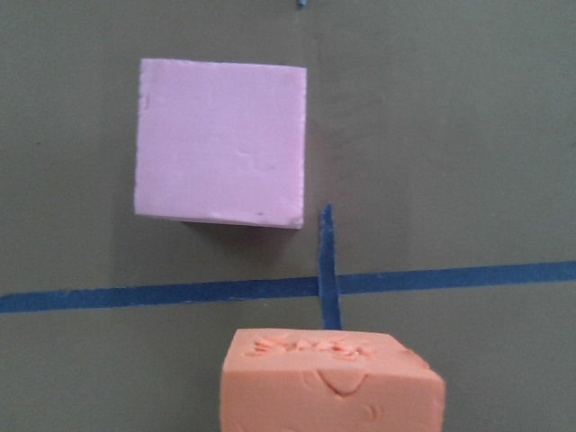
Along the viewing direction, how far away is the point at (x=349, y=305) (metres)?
0.210 metres, roughly.
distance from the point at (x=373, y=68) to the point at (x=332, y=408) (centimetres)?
Around 16.9 centimetres.
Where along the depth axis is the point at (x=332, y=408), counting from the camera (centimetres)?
11.1 centimetres, roughly.
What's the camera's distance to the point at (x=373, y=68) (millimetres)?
It's about 217 millimetres away.
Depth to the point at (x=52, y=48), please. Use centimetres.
It's about 21.5 centimetres away.
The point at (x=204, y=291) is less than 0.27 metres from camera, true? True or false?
True.
